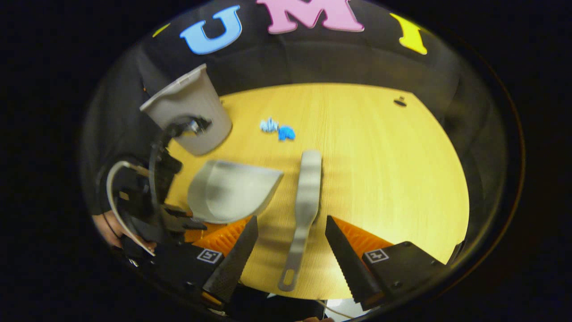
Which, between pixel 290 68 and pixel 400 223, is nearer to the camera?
pixel 400 223

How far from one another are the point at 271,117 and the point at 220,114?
0.446 ft

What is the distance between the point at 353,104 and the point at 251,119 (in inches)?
12.20

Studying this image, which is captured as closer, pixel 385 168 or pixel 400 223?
pixel 400 223

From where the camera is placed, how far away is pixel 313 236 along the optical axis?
0.641ft

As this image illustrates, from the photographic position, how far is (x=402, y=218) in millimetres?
171

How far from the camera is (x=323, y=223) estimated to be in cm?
20.5

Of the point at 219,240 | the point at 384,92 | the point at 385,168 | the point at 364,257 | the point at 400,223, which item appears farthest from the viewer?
the point at 384,92

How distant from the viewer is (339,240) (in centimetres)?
10.1

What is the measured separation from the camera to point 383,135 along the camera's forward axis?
27.4 centimetres

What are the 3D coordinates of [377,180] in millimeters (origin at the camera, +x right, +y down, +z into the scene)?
(168, 33, 226)

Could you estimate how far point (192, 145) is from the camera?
0.308 metres

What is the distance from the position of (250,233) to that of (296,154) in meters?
0.206

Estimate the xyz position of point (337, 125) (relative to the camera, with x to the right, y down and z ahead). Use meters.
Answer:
(0.121, -0.106, 0.318)

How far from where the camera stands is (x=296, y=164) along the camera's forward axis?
0.280m

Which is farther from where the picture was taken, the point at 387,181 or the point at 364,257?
the point at 387,181

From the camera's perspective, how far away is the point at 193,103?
0.236m

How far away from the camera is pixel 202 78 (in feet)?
0.709

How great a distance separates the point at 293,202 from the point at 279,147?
14.5cm

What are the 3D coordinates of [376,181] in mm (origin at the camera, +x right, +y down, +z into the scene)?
(165, 36, 225)

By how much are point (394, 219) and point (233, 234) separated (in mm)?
245

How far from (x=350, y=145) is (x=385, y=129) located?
0.120 m

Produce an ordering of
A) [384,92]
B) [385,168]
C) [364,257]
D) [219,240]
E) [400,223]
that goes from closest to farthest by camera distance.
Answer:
[364,257] < [219,240] < [400,223] < [385,168] < [384,92]
